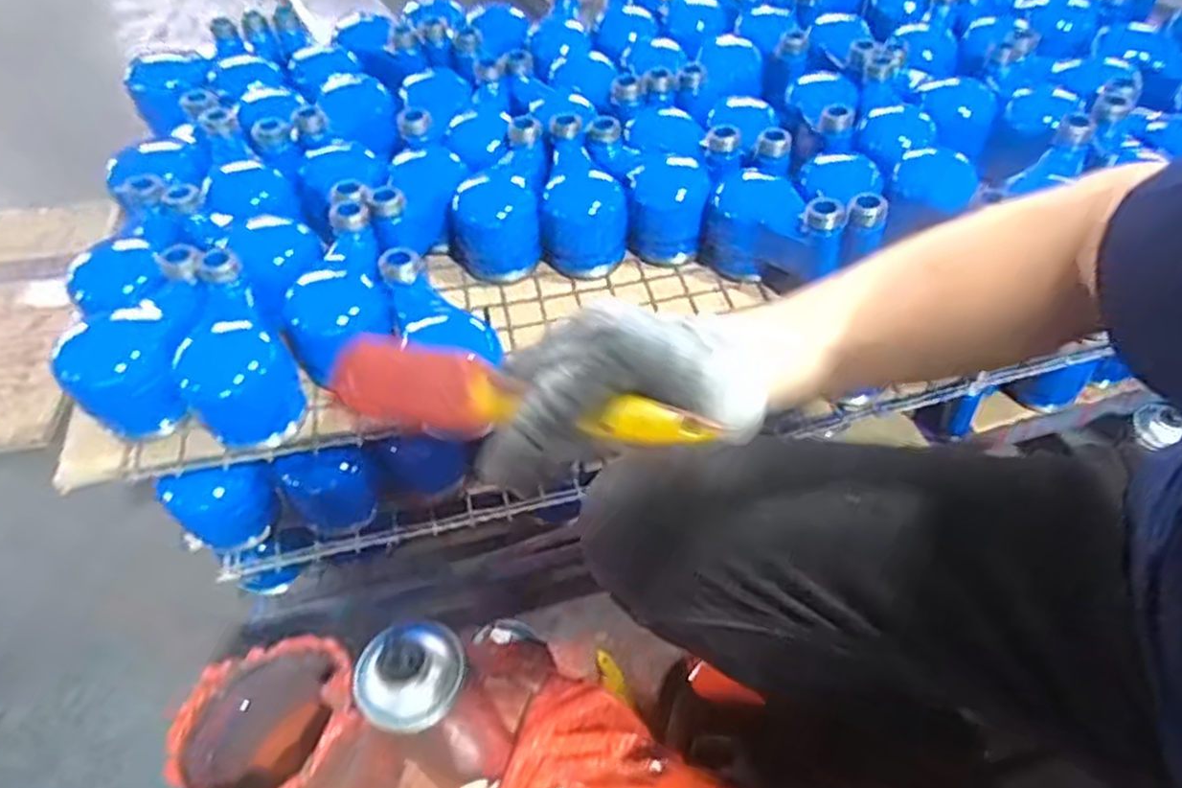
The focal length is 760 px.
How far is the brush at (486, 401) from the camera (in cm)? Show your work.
Edge pixels: (335, 362), (715, 440)
True size across the view: about 17.7 cm
Size in pixels = sqrt((715 - 335)^2 + (440 - 362)^2) = 388 px
Distance from the camera = focal length * true size / size in pixels = 760 * 17.7 / 388 = 34.7 cm
